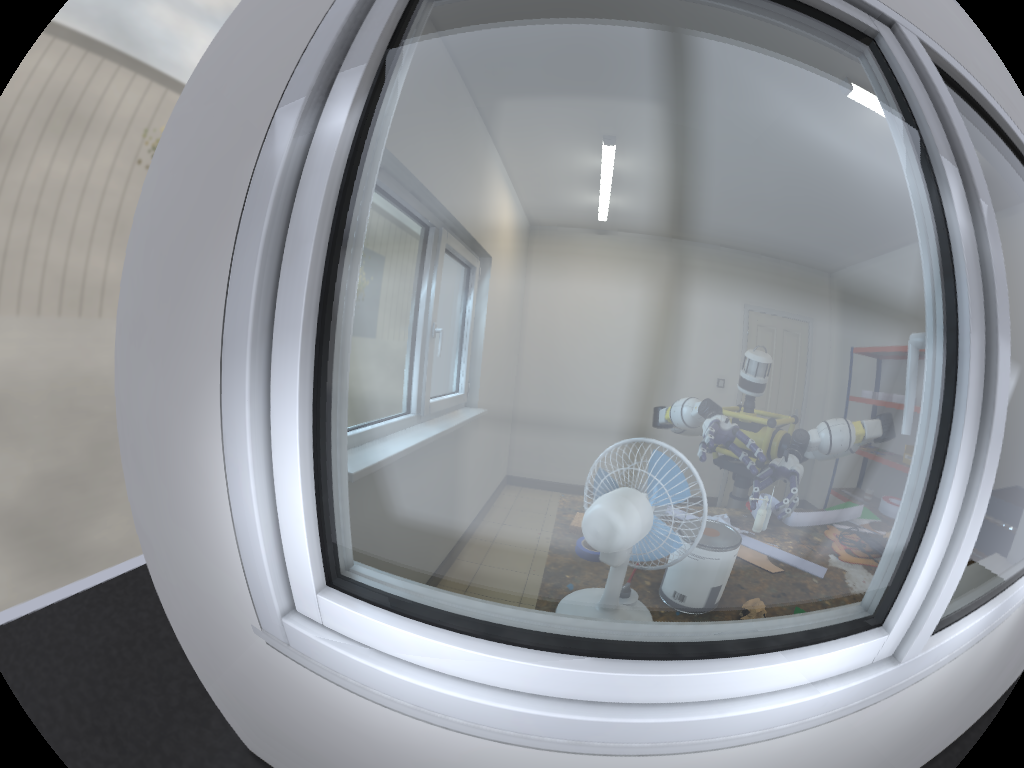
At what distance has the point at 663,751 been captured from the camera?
7.65 inches

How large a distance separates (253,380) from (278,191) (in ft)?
0.58

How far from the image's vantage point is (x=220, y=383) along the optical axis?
0.26 metres

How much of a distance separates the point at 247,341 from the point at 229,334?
3.3 centimetres

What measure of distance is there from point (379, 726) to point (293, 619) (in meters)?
0.17

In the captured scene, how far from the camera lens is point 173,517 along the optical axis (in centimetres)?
31.4

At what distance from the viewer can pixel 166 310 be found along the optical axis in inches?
11.28

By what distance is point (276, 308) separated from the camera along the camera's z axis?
0.26m

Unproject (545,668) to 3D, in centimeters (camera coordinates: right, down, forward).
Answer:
(2.9, 24.2, 23.3)

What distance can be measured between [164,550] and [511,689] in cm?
59.4

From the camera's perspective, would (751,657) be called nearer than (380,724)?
Yes

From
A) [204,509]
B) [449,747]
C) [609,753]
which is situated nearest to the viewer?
[609,753]

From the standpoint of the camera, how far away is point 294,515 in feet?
0.90

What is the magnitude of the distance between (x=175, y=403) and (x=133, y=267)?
1.042 ft

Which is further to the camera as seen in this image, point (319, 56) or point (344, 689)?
point (344, 689)

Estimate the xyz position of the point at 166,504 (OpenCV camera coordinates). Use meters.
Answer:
(-0.502, 0.175, 0.317)

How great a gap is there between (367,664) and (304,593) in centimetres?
9.9

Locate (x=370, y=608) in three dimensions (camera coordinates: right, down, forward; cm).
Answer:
(-13.9, 22.0, 27.9)

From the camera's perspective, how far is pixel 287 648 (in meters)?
0.28

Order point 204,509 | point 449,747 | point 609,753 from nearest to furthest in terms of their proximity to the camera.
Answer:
point 609,753 → point 449,747 → point 204,509

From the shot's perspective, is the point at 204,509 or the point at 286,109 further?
the point at 204,509

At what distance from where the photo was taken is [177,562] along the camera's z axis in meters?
0.33

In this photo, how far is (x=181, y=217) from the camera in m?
0.28
